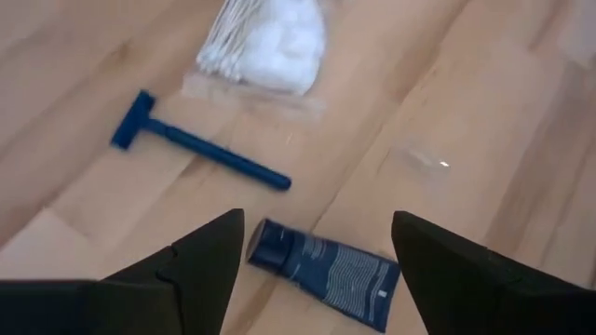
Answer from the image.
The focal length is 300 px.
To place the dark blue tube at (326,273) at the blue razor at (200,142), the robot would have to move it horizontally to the left in the image.
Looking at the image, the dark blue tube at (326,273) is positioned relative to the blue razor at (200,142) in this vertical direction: down.
